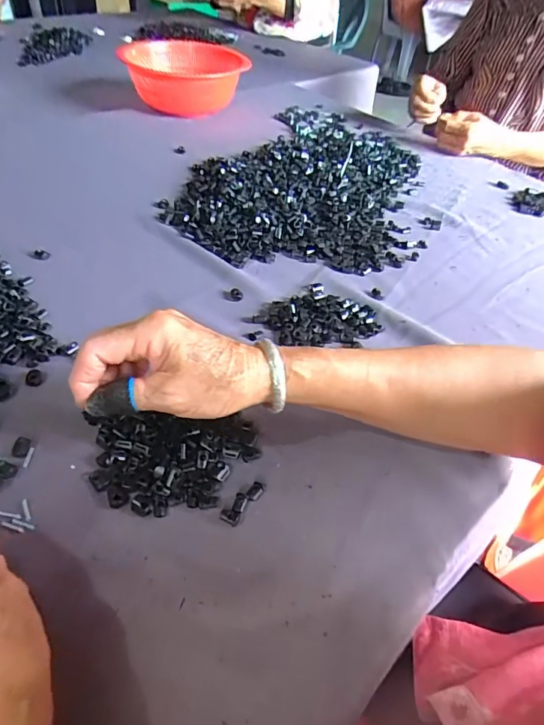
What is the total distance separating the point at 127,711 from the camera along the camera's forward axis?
25.2 centimetres

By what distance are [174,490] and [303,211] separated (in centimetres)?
45.2

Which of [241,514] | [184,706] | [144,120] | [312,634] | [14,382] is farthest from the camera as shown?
[144,120]

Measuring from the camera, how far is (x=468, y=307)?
536 millimetres

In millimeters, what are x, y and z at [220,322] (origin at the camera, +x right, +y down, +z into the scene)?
(-55, -43, 481)

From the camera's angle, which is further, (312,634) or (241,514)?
(241,514)

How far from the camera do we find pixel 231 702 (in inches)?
10.07

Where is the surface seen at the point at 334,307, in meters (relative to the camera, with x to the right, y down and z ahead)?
(0.070, -0.061, 0.502)

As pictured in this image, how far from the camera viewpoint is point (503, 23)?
0.925 metres

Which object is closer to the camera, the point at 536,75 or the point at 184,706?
the point at 184,706

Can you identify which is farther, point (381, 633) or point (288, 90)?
point (288, 90)

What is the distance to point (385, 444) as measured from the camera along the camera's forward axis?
373mm

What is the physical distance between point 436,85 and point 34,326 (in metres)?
0.852

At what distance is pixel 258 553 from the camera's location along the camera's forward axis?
12.36 inches

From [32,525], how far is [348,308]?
358 millimetres

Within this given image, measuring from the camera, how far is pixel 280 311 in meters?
0.480

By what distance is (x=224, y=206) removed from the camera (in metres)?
0.611

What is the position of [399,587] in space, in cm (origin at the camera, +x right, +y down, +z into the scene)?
(8.6, 15.1, 30.3)

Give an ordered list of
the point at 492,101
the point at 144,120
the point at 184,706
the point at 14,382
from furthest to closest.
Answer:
the point at 492,101 → the point at 144,120 → the point at 14,382 → the point at 184,706

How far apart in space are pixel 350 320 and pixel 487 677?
0.324 m

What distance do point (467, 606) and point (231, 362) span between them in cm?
31.3

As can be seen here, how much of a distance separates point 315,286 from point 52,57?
1.052 meters

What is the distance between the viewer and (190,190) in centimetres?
65.7
